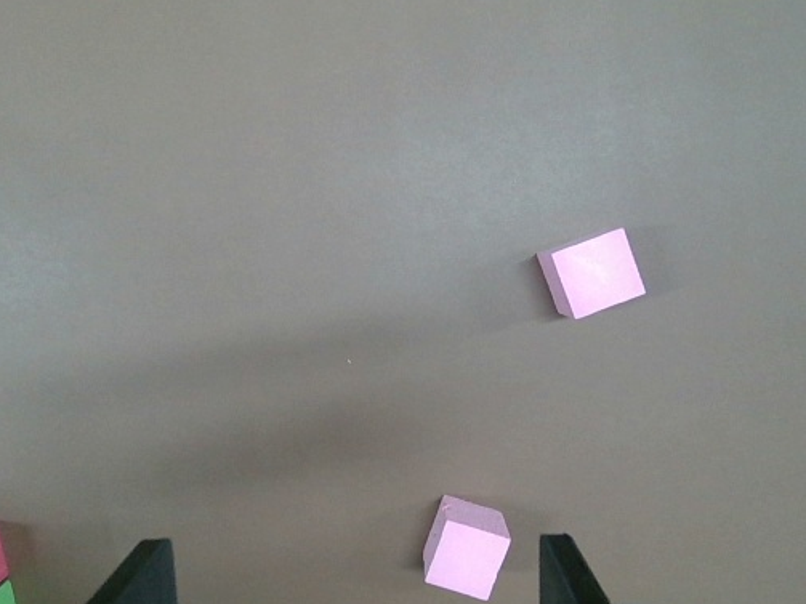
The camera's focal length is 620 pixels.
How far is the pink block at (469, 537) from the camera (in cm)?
54.4
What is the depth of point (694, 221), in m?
0.563
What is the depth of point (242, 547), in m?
0.608
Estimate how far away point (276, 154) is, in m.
0.565
